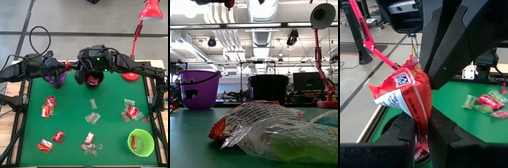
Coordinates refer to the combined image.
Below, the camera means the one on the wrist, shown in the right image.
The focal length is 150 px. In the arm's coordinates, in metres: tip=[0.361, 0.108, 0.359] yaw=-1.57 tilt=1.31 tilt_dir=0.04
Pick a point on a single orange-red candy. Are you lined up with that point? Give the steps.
Single orange-red candy: at (406, 95)
Going straight down, the gripper lands at: (420, 111)
Gap right in the picture: about -0.006 m
Gap up in the picture: about -0.018 m (as if seen from straight overhead; perspective puts the point's pixel above the landing spot)
Picture right, in the arm's axes = (cos(yaw), sin(yaw)) = (cos(-1.57), sin(-1.57)) = (0.001, -1.000)
Picture up, in the arm's axes = (-sin(yaw), cos(yaw)) = (1.000, 0.001)
Move = gap right * picture right + gap up * picture up = -0.006 * (0.001, -1.000) + (-0.018) * (1.000, 0.001) = (-0.018, 0.006) m
Goal = tip + move = (0.361, 0.108) + (-0.018, 0.006) = (0.343, 0.114) m
Length of the move = sqrt((-0.018)^2 + 0.006^2) = 0.019 m
Lined up (within 0.02 m)? 0.019 < 0.02, so yes
